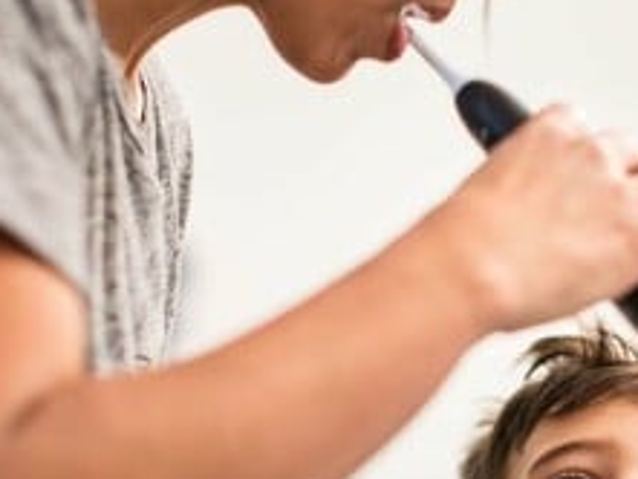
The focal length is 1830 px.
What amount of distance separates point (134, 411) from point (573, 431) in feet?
1.92

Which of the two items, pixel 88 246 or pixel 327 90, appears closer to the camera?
pixel 88 246

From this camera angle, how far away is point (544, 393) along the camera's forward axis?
1.06 metres

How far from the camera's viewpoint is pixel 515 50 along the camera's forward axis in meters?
1.66

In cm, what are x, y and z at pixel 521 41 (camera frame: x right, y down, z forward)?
(18, -18, 167)

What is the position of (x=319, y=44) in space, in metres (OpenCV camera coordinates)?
(0.00, -0.08, 0.75)

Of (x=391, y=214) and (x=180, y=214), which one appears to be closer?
(x=180, y=214)

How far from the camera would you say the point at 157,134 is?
2.65ft

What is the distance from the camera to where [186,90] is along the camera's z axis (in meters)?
1.50

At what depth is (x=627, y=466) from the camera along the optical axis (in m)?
1.00

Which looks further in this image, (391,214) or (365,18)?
(391,214)

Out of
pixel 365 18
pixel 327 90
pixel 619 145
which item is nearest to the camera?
pixel 619 145

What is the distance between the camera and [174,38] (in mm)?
1495

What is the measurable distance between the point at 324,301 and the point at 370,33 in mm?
251

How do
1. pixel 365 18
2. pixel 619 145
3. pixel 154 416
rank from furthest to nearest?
pixel 365 18 > pixel 619 145 > pixel 154 416

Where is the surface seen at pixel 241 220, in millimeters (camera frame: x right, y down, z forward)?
(-63, -15, 1496)

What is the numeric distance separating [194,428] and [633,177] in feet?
0.66

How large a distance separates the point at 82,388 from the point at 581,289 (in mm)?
176

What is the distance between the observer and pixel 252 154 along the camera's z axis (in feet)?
4.96

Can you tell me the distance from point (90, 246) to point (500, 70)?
41.3 inches

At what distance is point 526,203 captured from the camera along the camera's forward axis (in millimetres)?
568

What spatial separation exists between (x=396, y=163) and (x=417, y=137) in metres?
0.03

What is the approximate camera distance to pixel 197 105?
1502 mm
